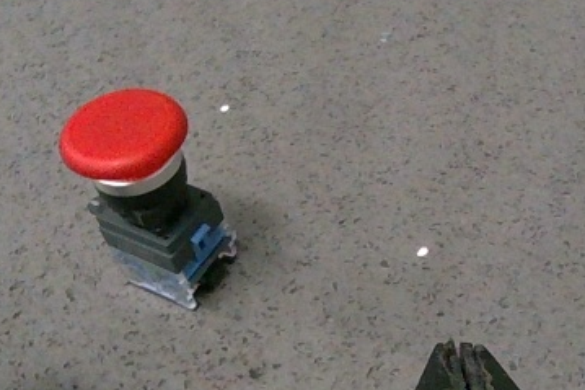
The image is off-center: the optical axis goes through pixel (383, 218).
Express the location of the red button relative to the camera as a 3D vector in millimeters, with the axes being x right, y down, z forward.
(-78, -25, 195)
